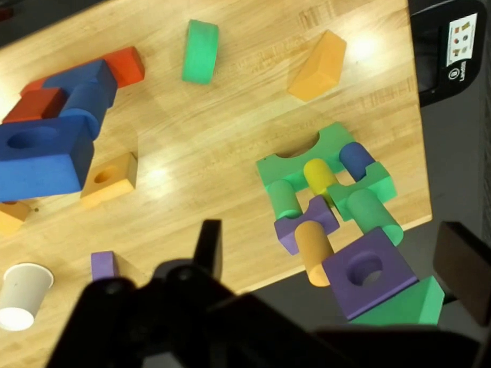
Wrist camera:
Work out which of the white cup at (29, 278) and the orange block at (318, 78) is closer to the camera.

The orange block sits closer.

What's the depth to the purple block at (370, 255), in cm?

I'd estimate 39.4 cm.

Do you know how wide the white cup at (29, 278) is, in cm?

Probably around 6.8 cm.

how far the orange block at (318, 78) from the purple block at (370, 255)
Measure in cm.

roughly 26.7 cm

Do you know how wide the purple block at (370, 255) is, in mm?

Somewhere near 74 mm.

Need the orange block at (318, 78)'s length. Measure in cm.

Around 10.1 cm long.

